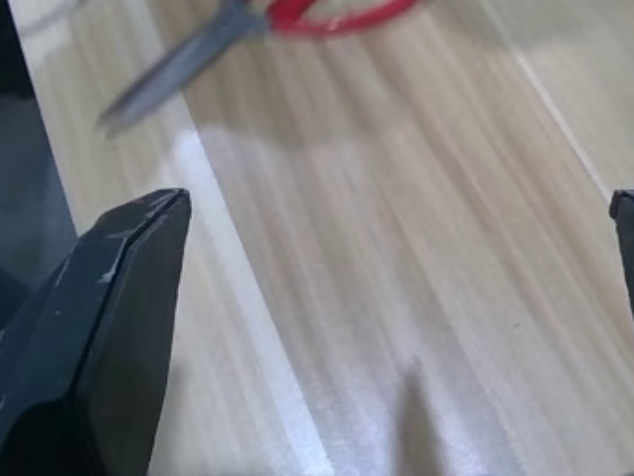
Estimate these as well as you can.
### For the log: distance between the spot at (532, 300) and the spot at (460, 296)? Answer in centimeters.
2.6 cm

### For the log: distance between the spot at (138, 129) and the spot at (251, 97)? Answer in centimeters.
4.6 cm

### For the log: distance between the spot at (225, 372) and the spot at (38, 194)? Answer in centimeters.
74.9 cm

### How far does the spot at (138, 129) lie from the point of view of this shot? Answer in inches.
11.2 in

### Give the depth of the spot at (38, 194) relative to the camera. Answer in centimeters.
92.3 cm

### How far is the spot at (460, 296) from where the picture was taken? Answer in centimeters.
26.5 cm

